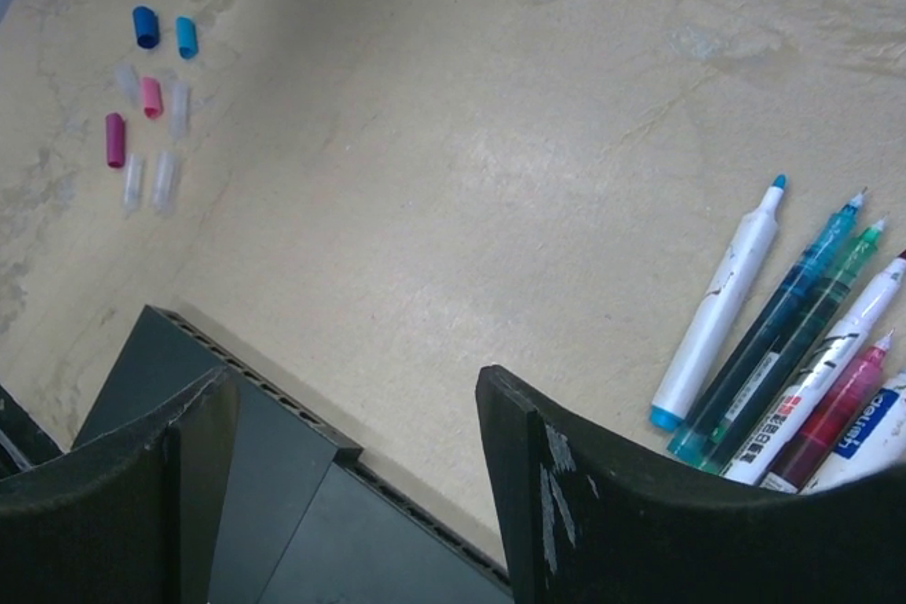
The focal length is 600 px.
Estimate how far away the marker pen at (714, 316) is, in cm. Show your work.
Physical size ≈ 11.1 cm
Edge pixels: (659, 427), (784, 176)
Size in the image = √((784 − 659)² + (427 − 176)²) = 280 px
Depth = focal length × physical size / size in the image = 600 × 11.1 / 280 = 23.8 cm
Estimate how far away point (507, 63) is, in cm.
31.1
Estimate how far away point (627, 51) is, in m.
0.28
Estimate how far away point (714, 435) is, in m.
0.22
